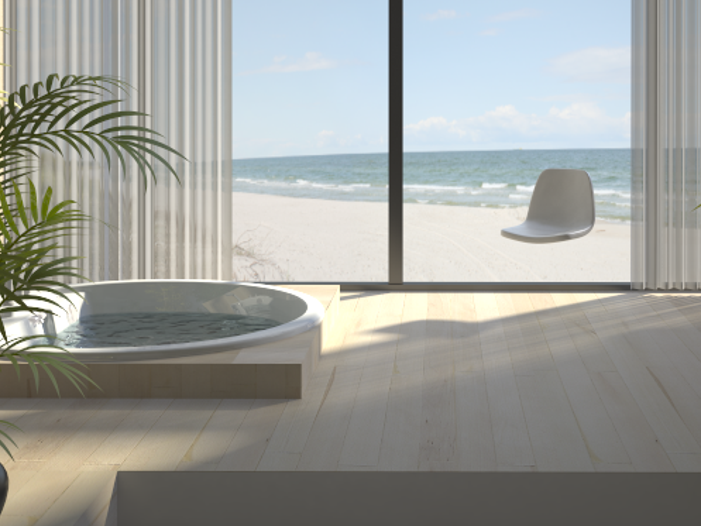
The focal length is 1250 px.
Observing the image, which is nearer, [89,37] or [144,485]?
[144,485]

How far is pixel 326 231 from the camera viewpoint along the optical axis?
668 inches

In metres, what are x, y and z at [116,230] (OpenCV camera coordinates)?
(-1.22, -0.18, 6.66)

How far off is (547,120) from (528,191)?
990 mm

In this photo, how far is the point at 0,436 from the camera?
13.8 feet

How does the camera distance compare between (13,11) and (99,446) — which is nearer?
(99,446)

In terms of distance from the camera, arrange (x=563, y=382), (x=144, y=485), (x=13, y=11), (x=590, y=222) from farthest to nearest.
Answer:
(x=13, y=11)
(x=590, y=222)
(x=563, y=382)
(x=144, y=485)

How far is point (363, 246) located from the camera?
17028 mm

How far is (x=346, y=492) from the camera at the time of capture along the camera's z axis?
149 inches

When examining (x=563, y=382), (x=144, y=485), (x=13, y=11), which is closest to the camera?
(x=144, y=485)

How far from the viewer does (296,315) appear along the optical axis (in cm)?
568

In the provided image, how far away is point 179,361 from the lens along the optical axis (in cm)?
462

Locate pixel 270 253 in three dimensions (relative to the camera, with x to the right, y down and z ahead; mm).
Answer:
(-1065, -144, 16919)

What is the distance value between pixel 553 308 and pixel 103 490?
306cm

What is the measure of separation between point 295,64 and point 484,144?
9.08 feet

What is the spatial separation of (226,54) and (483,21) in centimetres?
1052

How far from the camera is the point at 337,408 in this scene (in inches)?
175

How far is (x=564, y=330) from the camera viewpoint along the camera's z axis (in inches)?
223

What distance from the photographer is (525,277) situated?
16960 mm

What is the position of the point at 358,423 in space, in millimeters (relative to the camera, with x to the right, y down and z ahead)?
(32, 524, 4261)

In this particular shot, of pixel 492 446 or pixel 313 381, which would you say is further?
pixel 313 381

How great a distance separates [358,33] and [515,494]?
1339cm

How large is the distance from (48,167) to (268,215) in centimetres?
1020
